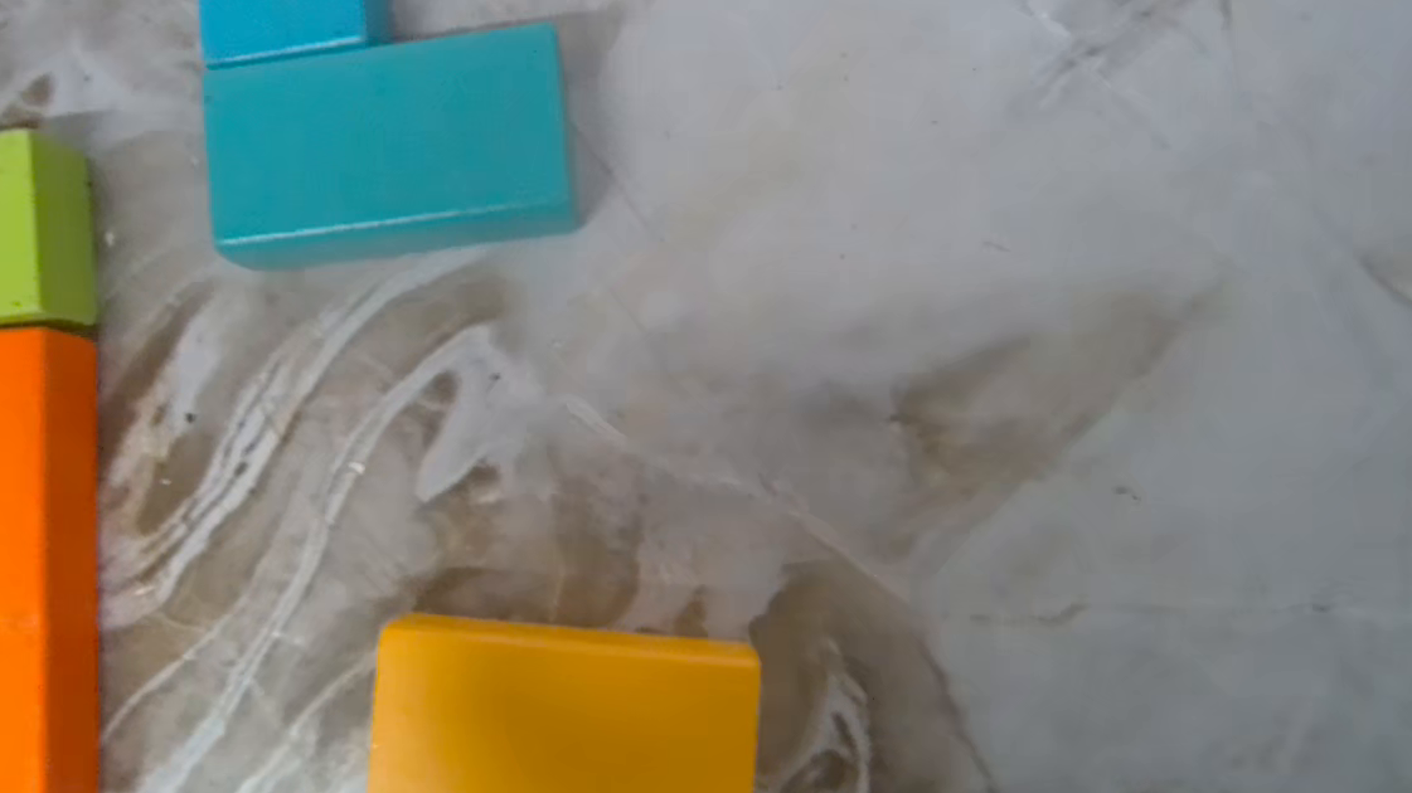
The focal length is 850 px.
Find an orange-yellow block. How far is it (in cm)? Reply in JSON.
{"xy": [547, 734], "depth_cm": 13.0}
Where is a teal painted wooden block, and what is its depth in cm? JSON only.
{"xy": [404, 146], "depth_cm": 13.7}
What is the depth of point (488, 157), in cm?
13.6
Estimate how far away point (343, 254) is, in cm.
14.7
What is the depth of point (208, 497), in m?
0.152
